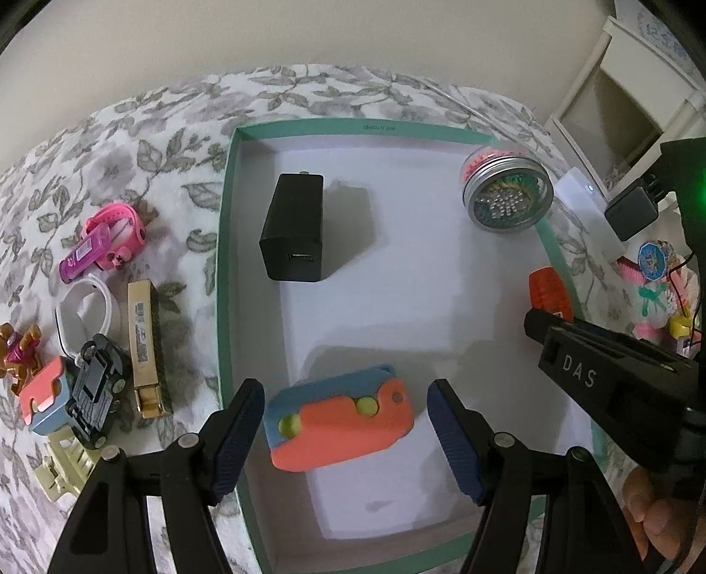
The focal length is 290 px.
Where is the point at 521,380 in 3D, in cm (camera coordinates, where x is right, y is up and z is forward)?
(11.3, -6.0, 16.1)

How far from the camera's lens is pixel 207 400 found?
0.443 feet

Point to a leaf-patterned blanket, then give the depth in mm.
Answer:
(168, 143), 204 mm

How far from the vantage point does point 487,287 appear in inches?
7.26

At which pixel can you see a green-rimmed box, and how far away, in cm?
(226, 250), 14.6 cm

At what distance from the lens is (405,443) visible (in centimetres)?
13.8

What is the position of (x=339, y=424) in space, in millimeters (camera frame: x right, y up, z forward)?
(-6, -62, 119)

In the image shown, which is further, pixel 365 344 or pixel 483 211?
pixel 483 211

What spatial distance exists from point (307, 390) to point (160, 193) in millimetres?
193

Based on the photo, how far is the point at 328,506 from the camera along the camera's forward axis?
0.388ft

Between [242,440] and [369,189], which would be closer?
[242,440]

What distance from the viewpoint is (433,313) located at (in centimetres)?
17.0

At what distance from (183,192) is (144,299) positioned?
3.87 inches

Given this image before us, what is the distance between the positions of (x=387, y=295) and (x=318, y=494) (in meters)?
0.120

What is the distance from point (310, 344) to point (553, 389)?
6.82 inches

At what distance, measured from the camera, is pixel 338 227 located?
0.186m

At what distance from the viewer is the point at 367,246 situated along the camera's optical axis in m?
0.183

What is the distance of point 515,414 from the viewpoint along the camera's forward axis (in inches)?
5.93

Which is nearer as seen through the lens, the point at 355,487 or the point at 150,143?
the point at 355,487

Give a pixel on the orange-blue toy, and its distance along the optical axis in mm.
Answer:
(341, 421), 120 mm
